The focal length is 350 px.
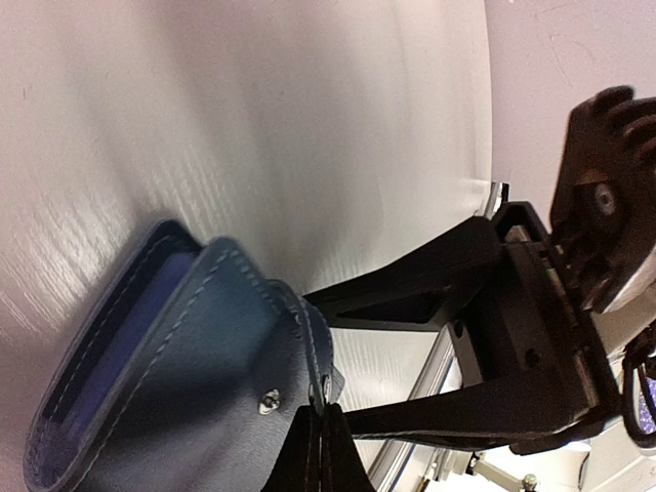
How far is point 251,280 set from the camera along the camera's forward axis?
0.09m

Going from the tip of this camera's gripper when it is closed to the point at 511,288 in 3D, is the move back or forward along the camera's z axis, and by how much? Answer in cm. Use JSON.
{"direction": "forward", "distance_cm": 2.2}

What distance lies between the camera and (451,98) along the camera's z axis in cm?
28.3

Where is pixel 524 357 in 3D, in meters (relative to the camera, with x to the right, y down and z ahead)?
(0.074, 0.042, 0.106)

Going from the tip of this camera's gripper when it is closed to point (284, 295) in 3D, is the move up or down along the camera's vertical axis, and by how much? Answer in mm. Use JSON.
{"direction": "up", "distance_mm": 37}

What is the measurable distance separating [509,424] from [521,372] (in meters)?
0.02

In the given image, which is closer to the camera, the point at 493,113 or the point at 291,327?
the point at 291,327

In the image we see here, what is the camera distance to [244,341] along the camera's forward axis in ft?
0.28

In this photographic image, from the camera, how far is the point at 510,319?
0.378ft

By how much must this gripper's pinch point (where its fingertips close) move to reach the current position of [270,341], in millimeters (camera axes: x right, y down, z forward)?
(-13, -25, 0)

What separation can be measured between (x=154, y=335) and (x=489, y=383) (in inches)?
3.63

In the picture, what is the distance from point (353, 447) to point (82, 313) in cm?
6.8

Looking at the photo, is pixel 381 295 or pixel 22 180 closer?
pixel 22 180

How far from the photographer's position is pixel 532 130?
0.54 meters

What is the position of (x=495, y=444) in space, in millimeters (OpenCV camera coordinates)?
(60, 69, 94)

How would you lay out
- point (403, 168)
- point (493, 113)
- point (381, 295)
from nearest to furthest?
point (381, 295) < point (403, 168) < point (493, 113)

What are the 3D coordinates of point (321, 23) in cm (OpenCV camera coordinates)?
(0.1, -8.3, 11.7)

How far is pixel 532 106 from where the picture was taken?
517 millimetres

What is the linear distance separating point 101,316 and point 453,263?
11.0 centimetres

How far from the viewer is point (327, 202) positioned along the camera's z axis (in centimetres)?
14.1

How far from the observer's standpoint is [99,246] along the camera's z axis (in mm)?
67

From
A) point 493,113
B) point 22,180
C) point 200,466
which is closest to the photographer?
point 22,180

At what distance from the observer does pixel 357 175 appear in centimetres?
15.9

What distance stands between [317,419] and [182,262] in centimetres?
5.2

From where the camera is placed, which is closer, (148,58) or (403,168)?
(148,58)

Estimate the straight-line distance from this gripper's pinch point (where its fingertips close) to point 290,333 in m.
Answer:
0.03
